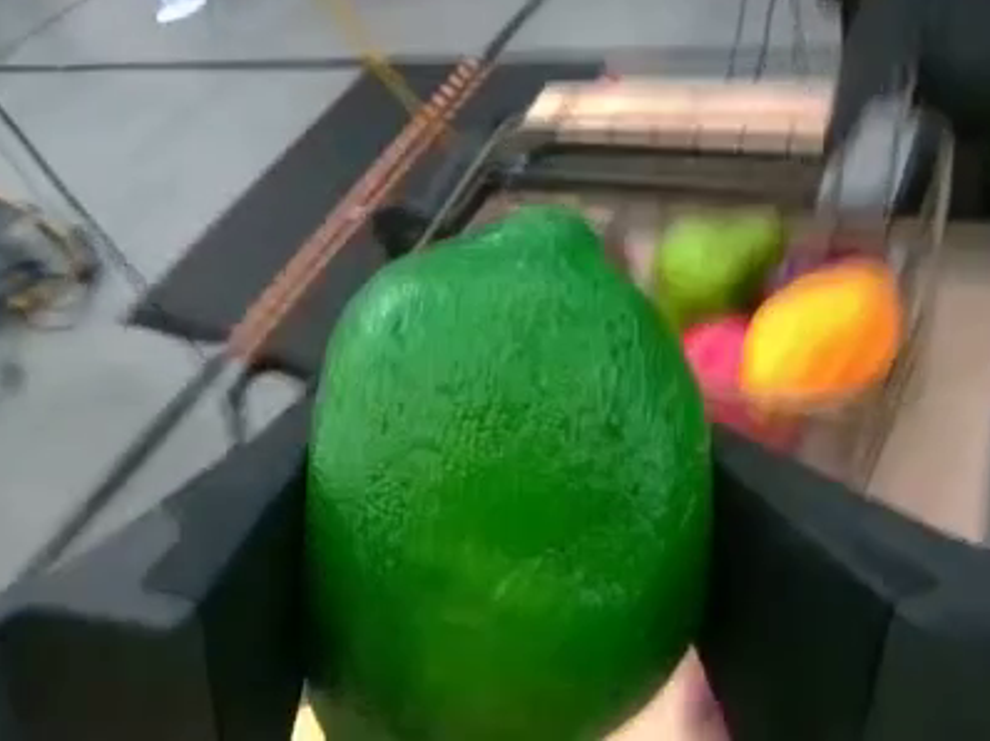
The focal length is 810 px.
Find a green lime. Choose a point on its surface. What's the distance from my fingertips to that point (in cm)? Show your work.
Where the fingertips would meet: pixel (486, 442), depth ≈ 11.0 cm
Green lime: pixel (508, 498), depth ≈ 7.5 cm
Ahead = object depth - fingertip depth = 7.5 - 11.0 = -3.5 cm
Right of the fingertips ≈ -0.1 cm
Down from the fingertips ≈ -0.1 cm
Straight-line distance = sqrt(ahead^2 + right^2 + down^2) = sqrt((-3.5)^2 + (-0.1)^2 + (-0.1)^2) = 3.5 cm
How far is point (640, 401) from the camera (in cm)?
7.7
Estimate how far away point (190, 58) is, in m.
3.912
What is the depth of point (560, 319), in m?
0.079
